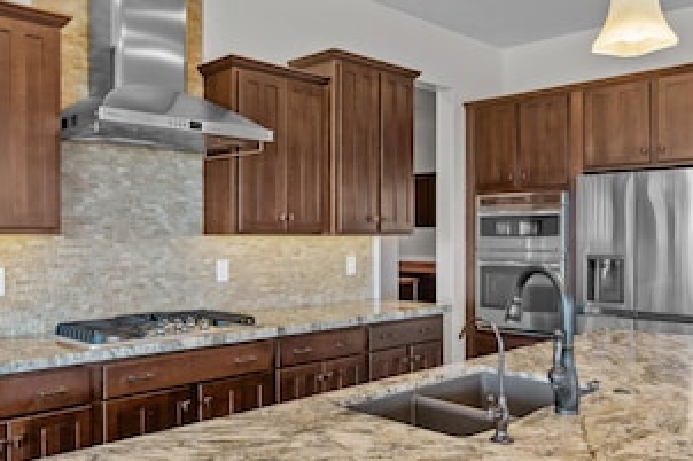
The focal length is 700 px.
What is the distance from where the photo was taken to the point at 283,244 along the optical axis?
4.19m

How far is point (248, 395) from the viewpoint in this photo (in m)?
3.15

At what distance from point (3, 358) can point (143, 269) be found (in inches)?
44.3

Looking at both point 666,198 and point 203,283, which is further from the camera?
point 666,198

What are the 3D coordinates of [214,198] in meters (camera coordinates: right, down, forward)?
(-0.70, -0.17, 3.65)

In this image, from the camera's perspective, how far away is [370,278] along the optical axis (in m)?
4.82

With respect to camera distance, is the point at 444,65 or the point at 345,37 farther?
the point at 444,65

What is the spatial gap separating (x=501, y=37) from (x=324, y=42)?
6.26ft

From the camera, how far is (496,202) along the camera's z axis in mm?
5362

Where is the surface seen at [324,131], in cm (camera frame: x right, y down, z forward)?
(-13, -56, 397)

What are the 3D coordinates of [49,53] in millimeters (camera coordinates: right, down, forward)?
(-1242, -736, 2852)

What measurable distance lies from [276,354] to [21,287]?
1177 mm

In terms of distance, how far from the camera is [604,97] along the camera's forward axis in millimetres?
4900

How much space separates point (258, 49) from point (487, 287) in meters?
2.53

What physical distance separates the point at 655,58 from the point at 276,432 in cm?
474

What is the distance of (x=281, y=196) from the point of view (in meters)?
3.74

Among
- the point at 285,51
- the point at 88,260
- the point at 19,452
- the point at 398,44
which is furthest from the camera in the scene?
the point at 398,44

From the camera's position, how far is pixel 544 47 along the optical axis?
579cm

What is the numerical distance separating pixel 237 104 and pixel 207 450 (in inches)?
93.3

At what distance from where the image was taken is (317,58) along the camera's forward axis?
4.00 meters

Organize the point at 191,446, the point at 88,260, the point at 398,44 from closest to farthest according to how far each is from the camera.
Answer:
the point at 191,446
the point at 88,260
the point at 398,44

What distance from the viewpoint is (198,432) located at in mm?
1564

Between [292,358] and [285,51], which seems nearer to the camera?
[292,358]
